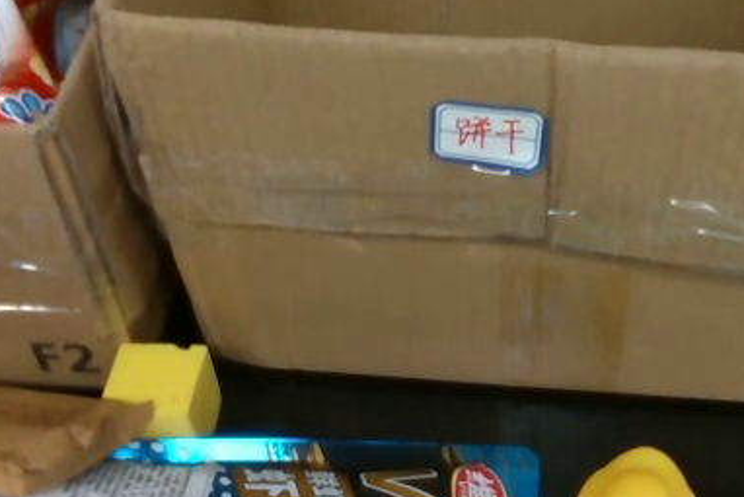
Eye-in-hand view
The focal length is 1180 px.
the white label depth (from camera) - 39.2 cm.
the white label span - 3.7 cm.
